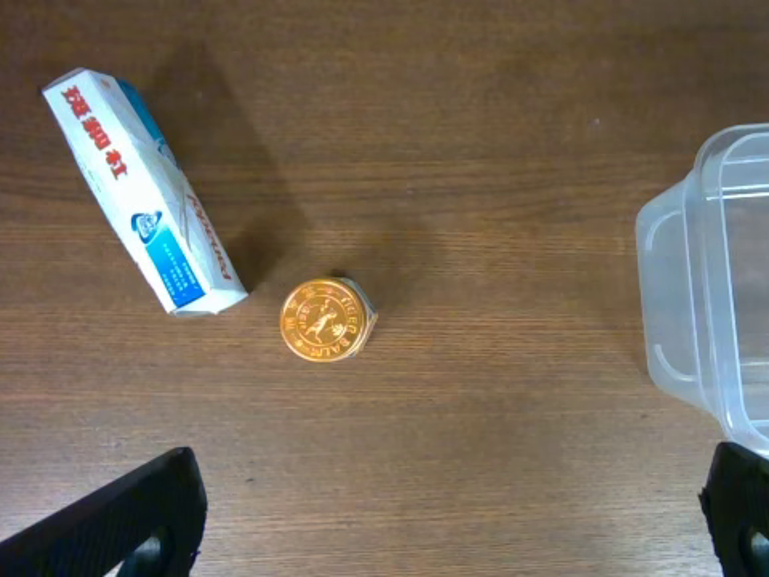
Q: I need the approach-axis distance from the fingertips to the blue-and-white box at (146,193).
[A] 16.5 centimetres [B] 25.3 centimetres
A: A
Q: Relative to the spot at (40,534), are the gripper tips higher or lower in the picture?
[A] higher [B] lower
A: A
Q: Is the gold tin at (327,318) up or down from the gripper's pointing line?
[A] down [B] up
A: A
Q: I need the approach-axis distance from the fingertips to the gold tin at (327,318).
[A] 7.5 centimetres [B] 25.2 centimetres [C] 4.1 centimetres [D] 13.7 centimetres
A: D
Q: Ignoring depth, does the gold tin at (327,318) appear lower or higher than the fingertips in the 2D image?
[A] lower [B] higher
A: B
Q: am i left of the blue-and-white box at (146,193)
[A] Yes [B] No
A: B
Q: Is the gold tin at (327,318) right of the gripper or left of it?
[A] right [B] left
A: B
